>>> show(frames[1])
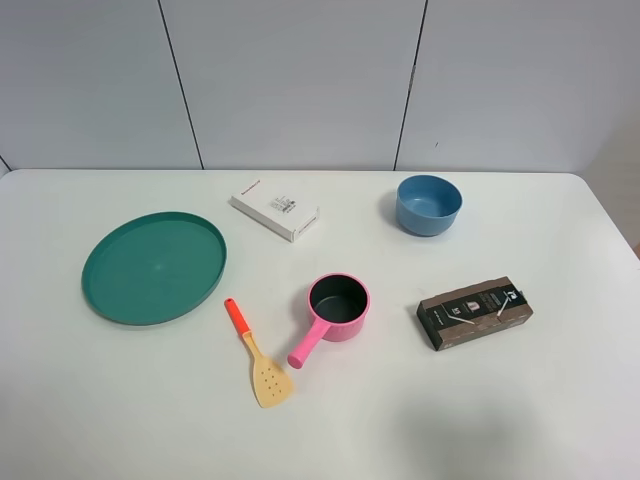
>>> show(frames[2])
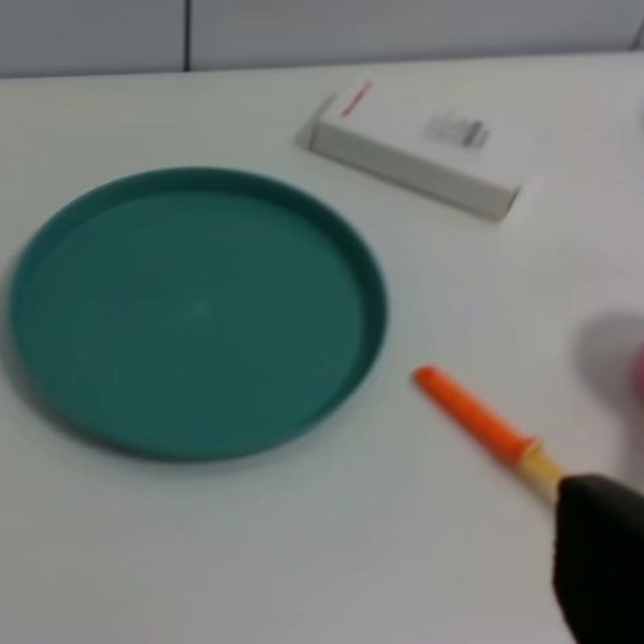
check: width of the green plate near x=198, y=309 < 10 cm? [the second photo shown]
No.
